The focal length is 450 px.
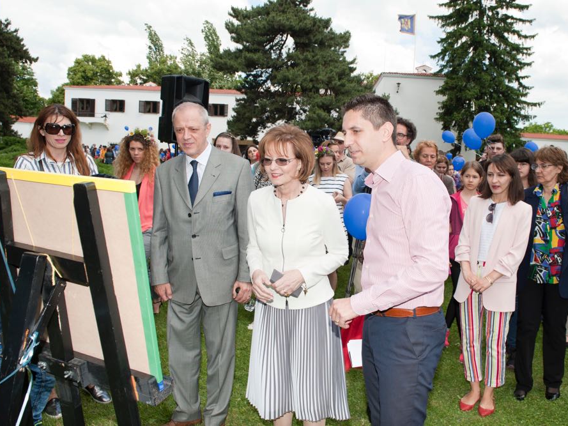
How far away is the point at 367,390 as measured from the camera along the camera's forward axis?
2173 mm

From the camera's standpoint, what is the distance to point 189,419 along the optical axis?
3099 millimetres

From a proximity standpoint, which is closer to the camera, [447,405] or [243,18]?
[447,405]

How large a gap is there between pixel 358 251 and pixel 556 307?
1949mm

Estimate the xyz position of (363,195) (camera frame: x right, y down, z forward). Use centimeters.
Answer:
(74, -16, 421)

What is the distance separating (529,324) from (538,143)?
4118 centimetres

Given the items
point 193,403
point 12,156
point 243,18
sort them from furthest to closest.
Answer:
1. point 243,18
2. point 12,156
3. point 193,403

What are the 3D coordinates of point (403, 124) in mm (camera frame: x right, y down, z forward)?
(1184, -874, 4437)

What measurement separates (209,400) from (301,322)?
103 centimetres

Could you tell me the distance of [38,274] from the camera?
64.9 inches

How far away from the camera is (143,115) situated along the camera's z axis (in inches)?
1669

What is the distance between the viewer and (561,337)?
371 centimetres

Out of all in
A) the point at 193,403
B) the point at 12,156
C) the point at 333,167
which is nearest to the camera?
the point at 193,403

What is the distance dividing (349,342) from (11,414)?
1648 millimetres

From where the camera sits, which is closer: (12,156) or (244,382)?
(244,382)

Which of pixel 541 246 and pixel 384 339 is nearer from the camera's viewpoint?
pixel 384 339

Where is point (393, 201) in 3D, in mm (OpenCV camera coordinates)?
(462, -48, 1884)

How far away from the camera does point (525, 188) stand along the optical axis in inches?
168

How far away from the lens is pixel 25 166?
2870mm

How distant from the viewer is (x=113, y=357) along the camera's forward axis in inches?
63.2

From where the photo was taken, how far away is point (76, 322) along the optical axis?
1749 mm

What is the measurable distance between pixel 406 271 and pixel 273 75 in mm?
24650

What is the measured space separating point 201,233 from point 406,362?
154cm
